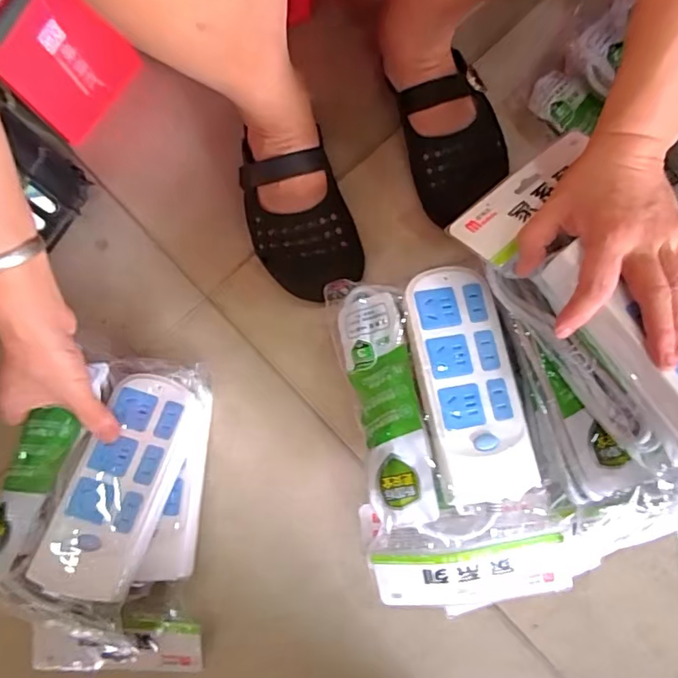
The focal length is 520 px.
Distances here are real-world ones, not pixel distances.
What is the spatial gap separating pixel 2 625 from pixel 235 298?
15.09 inches

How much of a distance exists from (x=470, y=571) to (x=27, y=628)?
429mm

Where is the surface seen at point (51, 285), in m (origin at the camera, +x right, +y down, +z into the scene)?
(-0.208, -0.036, 0.429)

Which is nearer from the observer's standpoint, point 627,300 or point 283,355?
point 627,300

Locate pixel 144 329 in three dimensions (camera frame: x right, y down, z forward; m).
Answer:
(-0.198, -0.006, 0.585)

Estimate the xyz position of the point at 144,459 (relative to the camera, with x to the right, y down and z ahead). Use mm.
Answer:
(-167, 108, 479)

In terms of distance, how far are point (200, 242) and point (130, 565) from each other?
0.329 m

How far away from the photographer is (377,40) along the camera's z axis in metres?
0.610

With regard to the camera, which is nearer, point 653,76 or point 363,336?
point 653,76

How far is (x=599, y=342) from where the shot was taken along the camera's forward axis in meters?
0.338

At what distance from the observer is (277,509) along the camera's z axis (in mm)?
511

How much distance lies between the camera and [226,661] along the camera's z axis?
0.469 meters

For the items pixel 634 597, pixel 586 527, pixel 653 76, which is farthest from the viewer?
pixel 634 597

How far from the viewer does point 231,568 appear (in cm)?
49.4

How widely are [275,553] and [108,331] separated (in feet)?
0.941

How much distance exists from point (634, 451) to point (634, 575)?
0.188 meters

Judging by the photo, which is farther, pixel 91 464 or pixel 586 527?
pixel 91 464

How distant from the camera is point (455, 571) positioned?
1.278 feet

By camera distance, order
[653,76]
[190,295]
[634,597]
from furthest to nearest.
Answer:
[190,295] > [634,597] > [653,76]

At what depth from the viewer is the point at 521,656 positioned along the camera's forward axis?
17.21 inches

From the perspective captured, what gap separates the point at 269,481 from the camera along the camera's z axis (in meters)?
0.522

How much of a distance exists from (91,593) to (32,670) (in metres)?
0.148

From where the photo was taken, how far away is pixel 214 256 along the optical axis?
0.594 meters
